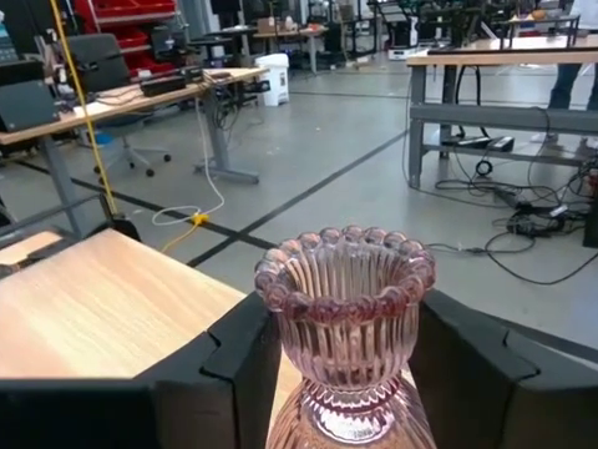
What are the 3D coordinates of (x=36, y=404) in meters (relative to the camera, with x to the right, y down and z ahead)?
(-0.023, 0.016, 0.034)

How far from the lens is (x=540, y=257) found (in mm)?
1862

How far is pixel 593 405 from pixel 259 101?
5.408m

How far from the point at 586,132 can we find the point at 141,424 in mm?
2386

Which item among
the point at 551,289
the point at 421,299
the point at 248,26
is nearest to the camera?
the point at 421,299

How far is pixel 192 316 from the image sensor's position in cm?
23.0

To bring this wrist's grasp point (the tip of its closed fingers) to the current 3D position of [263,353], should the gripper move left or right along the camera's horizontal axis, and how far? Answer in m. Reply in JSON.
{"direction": "left", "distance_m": 0.018}

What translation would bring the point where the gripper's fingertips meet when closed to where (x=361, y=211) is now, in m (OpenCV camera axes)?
(0.374, -0.099, 2.345)

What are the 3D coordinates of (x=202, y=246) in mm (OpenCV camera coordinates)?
(-543, 123, 2258)

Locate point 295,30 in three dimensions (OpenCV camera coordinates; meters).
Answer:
(-0.044, -2.775, 5.721)

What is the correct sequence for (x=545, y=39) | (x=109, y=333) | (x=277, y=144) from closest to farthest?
(x=109, y=333), (x=545, y=39), (x=277, y=144)

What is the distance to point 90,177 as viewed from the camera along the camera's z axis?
131.35 inches

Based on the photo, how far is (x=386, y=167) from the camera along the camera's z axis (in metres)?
3.013

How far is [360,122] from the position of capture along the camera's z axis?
4.059 m

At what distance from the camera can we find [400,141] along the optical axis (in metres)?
3.466

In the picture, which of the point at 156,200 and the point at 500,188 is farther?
the point at 156,200

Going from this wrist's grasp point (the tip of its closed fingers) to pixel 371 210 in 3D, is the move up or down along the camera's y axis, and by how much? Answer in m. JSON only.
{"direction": "up", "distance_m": 0.106}

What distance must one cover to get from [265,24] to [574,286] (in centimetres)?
526.1

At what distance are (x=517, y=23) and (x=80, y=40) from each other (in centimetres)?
288.1

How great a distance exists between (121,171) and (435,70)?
105.16 inches

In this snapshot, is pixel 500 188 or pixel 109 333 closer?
pixel 109 333

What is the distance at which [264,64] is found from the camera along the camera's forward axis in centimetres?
477.4

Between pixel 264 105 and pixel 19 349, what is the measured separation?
5099 millimetres

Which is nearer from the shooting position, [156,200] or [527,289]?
[527,289]

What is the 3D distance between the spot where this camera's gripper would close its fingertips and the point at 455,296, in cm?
174.6

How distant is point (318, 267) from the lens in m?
0.104

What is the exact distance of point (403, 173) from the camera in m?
2.870
